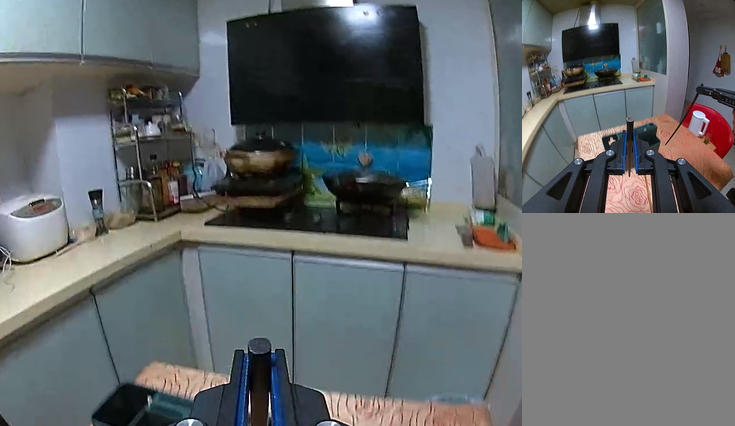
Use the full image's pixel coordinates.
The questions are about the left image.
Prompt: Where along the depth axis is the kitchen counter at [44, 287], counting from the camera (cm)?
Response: 80.5 cm

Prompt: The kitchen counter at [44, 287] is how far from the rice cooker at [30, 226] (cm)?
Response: 30.6 cm

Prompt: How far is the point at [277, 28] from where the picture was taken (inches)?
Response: 55.6 in

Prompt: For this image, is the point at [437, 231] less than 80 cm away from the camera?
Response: nope

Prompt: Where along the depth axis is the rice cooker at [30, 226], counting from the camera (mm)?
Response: 990 mm

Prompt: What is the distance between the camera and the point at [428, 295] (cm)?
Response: 98.3 cm

